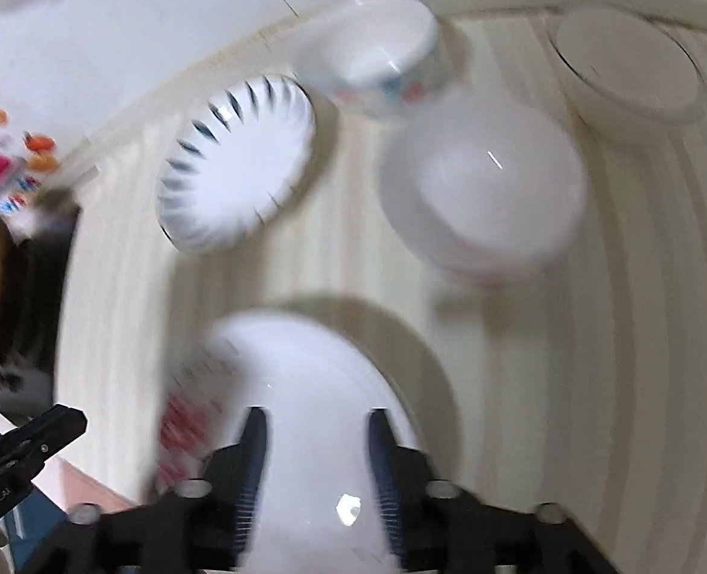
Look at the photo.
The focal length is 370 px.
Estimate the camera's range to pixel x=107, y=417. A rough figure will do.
~34 cm
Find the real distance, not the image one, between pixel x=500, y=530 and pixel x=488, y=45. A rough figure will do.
~34 cm
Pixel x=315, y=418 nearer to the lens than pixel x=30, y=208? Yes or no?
yes
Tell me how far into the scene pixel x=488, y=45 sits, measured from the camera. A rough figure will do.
~26 cm
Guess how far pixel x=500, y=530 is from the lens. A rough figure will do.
~6 cm
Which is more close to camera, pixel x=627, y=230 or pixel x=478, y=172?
pixel x=627, y=230
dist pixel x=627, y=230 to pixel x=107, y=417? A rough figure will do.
~52 cm
